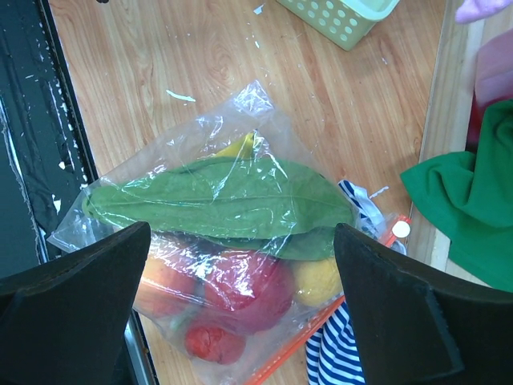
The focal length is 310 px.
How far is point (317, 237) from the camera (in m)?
0.26
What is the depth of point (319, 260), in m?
0.27
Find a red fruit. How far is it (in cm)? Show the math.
Location: (212, 344)
Edges: (186, 335), (242, 353)
Apparent size = √((242 - 186)² + (353 - 335)²) = 59 px
True size ≈ 5.4 cm
Distance from the camera = focal length · true size / apparent size = 310 · 5.4 / 59 = 28.4 cm
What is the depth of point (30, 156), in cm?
33.3
